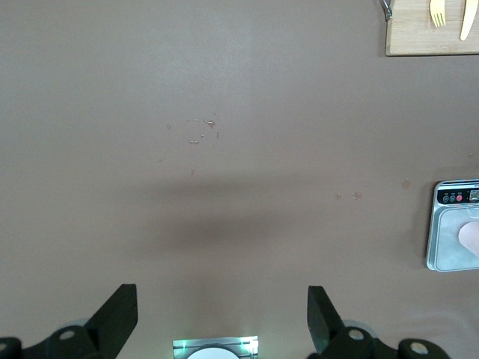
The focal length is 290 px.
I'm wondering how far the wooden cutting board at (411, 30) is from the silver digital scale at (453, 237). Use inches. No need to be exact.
My estimate is 17 in.
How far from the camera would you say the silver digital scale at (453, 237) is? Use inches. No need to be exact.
The silver digital scale at (453, 237) sits about 24 in away.
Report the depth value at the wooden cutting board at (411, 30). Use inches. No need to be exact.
Approximately 21 in.
